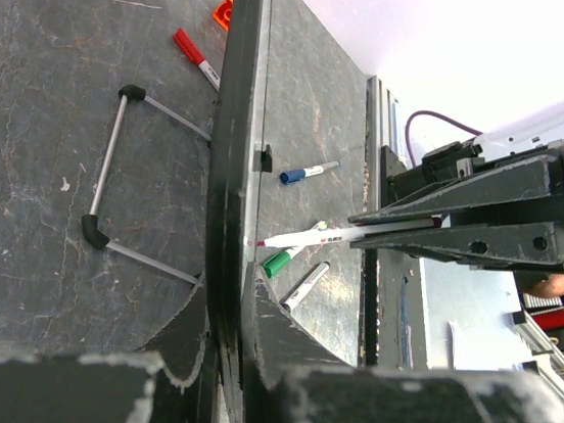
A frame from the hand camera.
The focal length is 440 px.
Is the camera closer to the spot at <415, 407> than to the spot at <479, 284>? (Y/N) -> Y
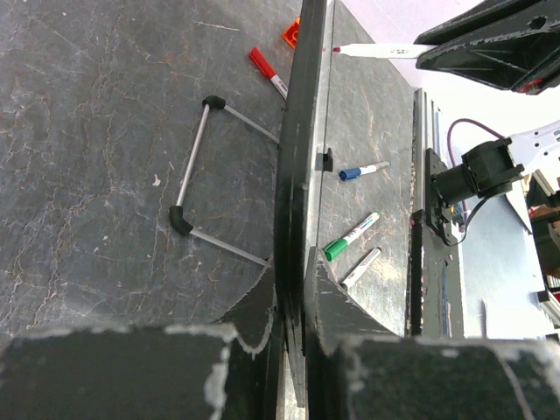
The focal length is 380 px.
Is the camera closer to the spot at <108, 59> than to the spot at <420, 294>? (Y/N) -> Y
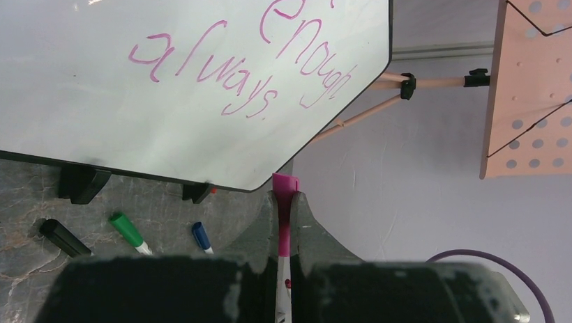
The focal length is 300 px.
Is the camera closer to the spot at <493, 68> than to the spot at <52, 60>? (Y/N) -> N
